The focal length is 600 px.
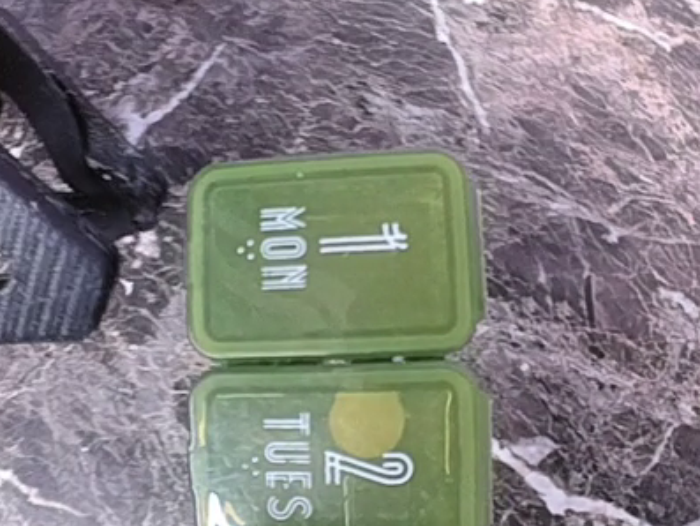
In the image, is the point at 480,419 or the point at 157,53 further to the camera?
the point at 157,53

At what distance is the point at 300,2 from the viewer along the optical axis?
22.6 cm

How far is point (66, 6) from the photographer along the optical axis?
244 millimetres

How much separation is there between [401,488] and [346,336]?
0.021 m

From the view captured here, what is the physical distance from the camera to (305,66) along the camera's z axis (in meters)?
0.215

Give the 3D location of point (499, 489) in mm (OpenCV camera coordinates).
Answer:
(44, 65, 163)

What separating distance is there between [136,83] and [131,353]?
10.7 cm

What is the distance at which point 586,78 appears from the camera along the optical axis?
0.203 meters

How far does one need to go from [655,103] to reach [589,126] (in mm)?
30

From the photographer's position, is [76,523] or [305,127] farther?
[305,127]

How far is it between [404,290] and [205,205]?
30 mm

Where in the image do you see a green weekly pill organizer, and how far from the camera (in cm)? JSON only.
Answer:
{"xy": [330, 410], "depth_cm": 7.7}

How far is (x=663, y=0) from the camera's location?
21.3 cm

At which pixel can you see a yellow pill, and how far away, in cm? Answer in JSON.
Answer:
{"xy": [365, 420], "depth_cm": 7.6}

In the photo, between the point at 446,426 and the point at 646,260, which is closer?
the point at 446,426

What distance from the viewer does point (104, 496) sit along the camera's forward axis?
6.79 inches

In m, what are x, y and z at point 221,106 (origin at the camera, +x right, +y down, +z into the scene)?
(-0.047, -0.057, 0.214)

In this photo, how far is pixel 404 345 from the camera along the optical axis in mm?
77

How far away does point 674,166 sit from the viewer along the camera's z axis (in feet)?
0.621
